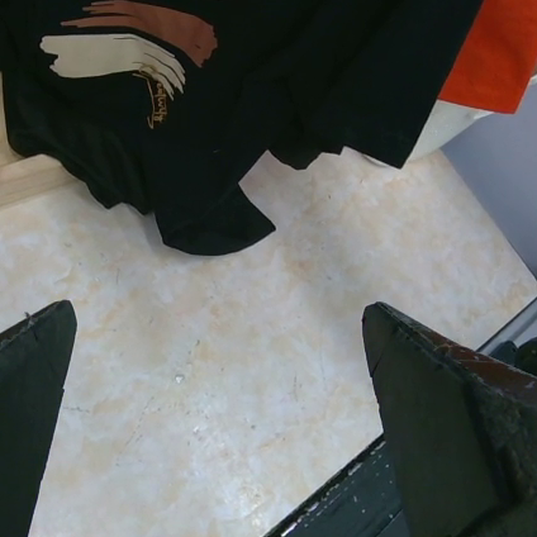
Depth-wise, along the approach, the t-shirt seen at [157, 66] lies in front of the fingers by 38.2 centimeters.
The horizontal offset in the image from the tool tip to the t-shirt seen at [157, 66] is 6.4 centimeters to the left.
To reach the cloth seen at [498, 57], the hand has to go right.
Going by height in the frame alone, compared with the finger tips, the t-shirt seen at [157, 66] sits higher.
